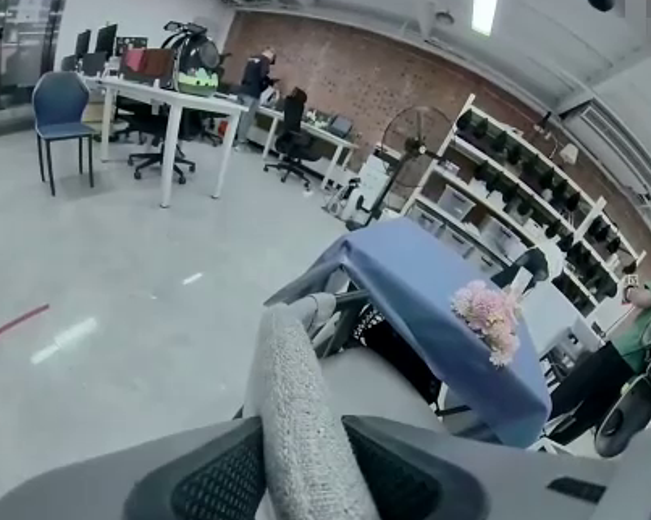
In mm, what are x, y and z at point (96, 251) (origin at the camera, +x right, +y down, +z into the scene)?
(-1150, -90, 945)

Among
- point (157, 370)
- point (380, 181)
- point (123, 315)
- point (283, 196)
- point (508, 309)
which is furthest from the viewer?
point (380, 181)

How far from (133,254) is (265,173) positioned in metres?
2.306

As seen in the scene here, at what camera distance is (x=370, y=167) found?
3.338 metres

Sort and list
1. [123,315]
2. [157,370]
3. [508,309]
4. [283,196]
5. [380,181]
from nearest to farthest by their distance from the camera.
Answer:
[508,309] < [157,370] < [123,315] < [283,196] < [380,181]

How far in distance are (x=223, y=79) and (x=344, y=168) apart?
304.5cm

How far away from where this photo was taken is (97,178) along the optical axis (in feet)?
4.827

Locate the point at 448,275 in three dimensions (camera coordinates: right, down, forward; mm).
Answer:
(343, 36, 653)

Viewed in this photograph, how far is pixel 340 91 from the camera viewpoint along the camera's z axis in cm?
355.6

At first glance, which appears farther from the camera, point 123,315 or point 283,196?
point 283,196

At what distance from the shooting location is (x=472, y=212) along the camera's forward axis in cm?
302.4

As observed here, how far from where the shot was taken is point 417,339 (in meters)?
0.480

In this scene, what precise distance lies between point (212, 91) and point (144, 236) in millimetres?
1022

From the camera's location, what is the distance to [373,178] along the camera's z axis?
3353 millimetres

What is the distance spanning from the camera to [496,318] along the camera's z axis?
429mm

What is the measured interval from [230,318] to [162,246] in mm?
621

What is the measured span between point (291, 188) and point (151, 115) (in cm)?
171.3

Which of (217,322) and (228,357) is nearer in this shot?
(228,357)

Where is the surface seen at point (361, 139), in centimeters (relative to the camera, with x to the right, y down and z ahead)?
(55.6, -184.9, 365.0)

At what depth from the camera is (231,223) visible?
169.9 centimetres

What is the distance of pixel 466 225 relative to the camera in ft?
9.740

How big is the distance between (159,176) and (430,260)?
2.234 meters

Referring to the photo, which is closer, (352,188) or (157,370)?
(157,370)
